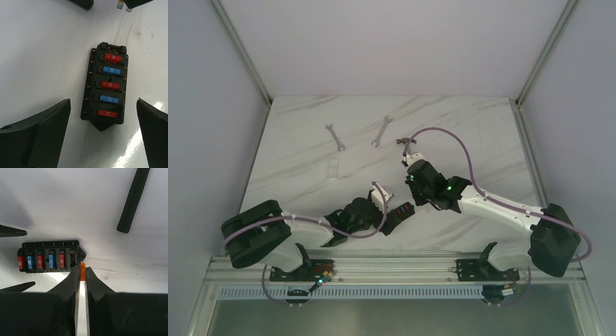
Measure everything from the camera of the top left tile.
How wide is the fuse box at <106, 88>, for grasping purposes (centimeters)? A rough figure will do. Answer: About 5 cm.
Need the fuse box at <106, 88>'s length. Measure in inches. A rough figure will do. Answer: About 4 in.
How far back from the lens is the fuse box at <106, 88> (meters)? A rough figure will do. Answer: About 0.15 m.
